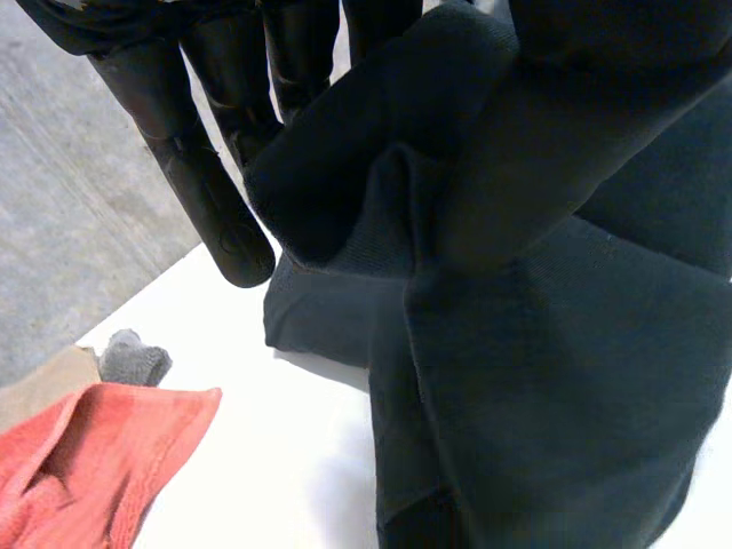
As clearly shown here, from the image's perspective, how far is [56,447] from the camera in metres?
0.28

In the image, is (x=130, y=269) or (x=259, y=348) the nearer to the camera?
(x=259, y=348)

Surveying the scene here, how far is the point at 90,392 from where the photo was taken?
12.32 inches

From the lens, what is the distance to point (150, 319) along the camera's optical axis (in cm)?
52.3

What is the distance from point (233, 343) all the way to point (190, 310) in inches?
5.24

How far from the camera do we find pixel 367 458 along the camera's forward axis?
228 mm

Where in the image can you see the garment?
(549, 379)

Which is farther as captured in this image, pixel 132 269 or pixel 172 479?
pixel 132 269

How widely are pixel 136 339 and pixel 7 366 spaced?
278 mm

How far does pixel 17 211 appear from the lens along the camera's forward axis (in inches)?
21.48

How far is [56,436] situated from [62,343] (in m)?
0.38

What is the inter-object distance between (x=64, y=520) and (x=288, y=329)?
15.8 centimetres

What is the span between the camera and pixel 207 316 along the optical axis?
0.45 meters

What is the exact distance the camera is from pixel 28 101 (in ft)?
1.77

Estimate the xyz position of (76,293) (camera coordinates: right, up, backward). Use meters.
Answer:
(-0.388, -0.020, -0.594)

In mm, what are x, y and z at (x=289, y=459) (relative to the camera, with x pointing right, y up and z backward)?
(-43, -101, -249)

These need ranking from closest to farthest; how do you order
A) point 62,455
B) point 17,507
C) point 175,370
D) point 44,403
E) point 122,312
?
point 17,507, point 62,455, point 44,403, point 175,370, point 122,312

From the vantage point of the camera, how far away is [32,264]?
1.839 ft
